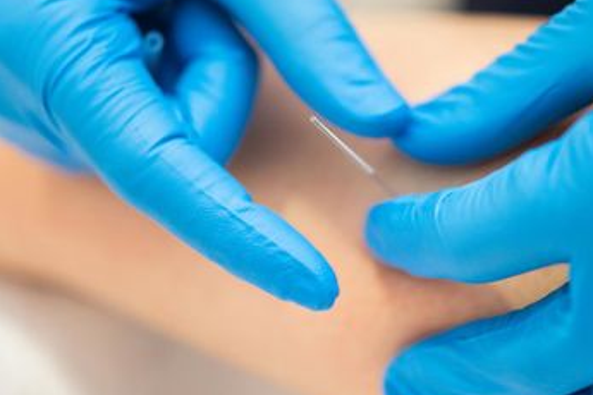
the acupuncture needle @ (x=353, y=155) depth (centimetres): 24.3
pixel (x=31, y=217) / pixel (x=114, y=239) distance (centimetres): 2.4
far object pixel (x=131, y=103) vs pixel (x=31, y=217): pixel (x=31, y=217)
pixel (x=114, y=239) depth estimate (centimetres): 27.1
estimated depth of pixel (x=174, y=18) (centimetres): 26.8
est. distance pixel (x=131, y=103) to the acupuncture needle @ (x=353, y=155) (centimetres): 4.6
